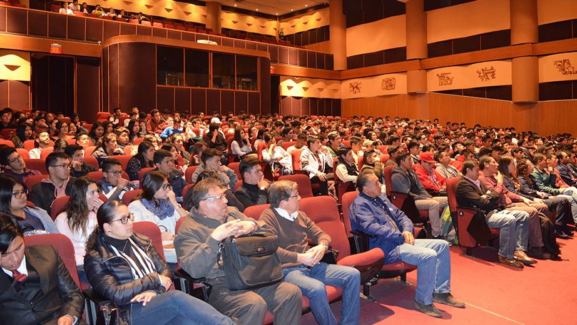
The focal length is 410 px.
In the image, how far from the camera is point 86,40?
453 inches

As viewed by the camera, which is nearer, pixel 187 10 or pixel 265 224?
pixel 265 224

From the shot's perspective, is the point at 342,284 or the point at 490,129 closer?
the point at 342,284

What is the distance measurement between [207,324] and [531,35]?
14150mm

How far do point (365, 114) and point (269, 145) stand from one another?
11.9 meters

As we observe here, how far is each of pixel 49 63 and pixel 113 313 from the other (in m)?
12.8

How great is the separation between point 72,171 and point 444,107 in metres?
14.0

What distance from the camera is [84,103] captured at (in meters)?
11.8

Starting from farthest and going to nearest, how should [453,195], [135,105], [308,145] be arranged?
[135,105] → [308,145] → [453,195]

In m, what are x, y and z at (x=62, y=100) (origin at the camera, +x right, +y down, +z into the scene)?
(-6.88, -1.88, 12.38)

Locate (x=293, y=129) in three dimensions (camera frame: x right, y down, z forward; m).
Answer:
(0.09, -0.63, 7.68)

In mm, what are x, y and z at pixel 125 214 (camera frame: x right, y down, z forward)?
(-863, 273, 2148)

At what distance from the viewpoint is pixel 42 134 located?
206 inches

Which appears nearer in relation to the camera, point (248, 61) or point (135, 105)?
point (135, 105)

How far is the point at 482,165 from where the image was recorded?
4641 millimetres

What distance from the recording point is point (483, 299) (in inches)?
124

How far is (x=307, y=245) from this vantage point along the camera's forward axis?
2.73 m

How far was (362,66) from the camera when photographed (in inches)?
694

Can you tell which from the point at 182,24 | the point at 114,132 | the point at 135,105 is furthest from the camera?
the point at 182,24

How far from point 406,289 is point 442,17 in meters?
14.0

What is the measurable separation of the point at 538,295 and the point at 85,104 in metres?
12.0

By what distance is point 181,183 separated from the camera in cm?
413

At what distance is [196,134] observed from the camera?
26.2 feet
